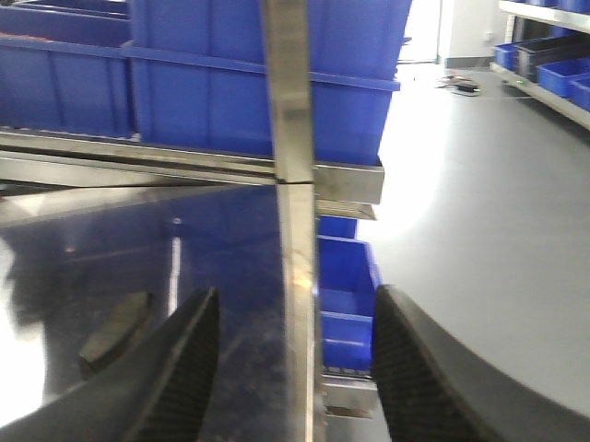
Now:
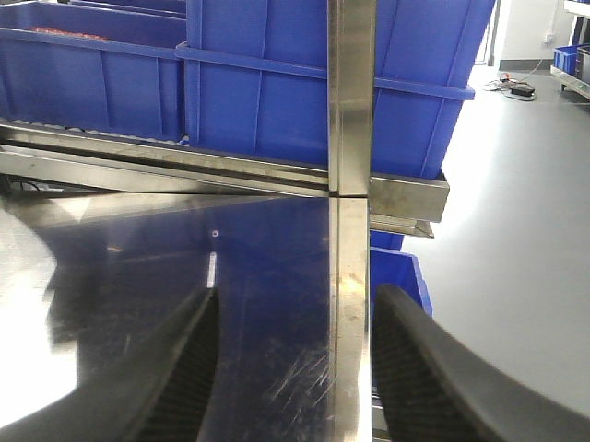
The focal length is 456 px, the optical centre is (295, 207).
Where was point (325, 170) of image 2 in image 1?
[272, 160]
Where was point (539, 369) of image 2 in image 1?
[484, 341]
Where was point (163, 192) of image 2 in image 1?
[118, 186]
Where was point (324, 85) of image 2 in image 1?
[265, 80]
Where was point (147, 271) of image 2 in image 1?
[103, 257]
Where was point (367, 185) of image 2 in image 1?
[311, 172]
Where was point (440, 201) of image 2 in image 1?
[378, 184]
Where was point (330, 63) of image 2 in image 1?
[268, 60]
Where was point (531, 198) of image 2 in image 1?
[475, 186]
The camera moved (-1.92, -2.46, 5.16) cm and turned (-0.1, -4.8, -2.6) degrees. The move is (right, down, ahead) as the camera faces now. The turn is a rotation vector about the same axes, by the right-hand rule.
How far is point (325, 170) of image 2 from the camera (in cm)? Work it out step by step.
Same point in image 1: (272, 160)
Lens distortion: small
With the camera's turn undone = (272, 160) rotated by (0.1, 4.8, 2.6) degrees = (312, 159)
Disparity in x = 312 - 325 = -13 px
Pixels from centre = 312 - 295 = 17 px
Depth = (focal length * move right - pixels from centre * move ahead) / disparity = (456 * (-1.92) - 17 * 5.16) / (-13) = (-875.52 - 87.72) / (-13) = -963.24 / (-13) = 74.1 cm
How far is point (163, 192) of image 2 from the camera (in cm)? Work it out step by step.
Same point in image 1: (118, 186)
Lens distortion: small
With the camera's turn undone = (118, 186) rotated by (0.1, 4.8, 2.6) degrees = (162, 179)
Disparity in y = 179 - 192 = -13 px
Pixels from centre = 179 - 207 = -28 px
Depth = (focal length * move down - pixels from centre * move ahead) / disparity = (456 * (-2.46) - (-28) * 5.16) / (-13) = (-1121.76 - (-144.48)) / (-13) = -977.28 / (-13) = 75.2 cm
